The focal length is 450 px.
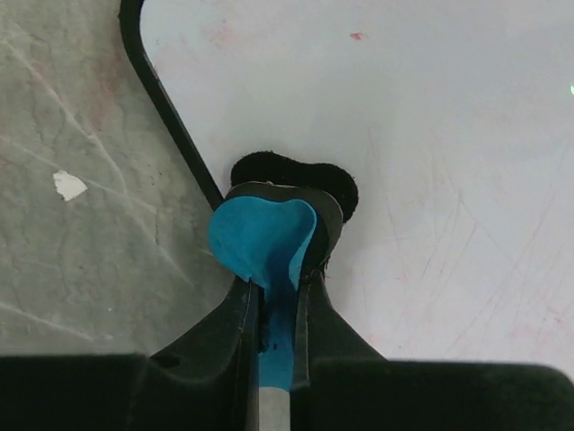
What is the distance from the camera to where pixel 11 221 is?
0.145 m

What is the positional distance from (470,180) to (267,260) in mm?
115

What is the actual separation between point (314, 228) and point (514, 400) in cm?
8.8

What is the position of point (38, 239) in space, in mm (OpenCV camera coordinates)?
(-82, 8, 149)

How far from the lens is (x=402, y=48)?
0.162 m

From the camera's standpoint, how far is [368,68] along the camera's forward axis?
0.161m

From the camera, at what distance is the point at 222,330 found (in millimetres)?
94

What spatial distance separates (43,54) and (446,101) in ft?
0.460

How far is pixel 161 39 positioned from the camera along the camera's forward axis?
5.55 inches

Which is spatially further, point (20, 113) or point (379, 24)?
point (379, 24)

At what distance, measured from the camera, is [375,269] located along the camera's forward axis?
0.196 meters

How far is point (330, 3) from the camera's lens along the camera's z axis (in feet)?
0.498

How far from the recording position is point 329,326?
95mm

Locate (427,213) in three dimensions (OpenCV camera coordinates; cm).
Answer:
(6.2, -0.1, 19.4)

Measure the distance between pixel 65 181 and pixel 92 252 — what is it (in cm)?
2.6

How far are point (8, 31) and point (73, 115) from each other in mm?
27

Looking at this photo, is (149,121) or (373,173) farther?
(373,173)

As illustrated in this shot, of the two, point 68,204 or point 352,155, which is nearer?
point 68,204

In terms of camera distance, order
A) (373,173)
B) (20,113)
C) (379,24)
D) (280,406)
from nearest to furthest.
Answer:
1. (20,113)
2. (379,24)
3. (373,173)
4. (280,406)

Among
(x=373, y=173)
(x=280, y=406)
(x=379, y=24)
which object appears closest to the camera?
(x=379, y=24)

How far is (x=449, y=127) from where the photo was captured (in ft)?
0.590

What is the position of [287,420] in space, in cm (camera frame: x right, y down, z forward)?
(0.0, 9.8, 21.1)

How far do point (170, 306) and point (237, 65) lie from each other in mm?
92
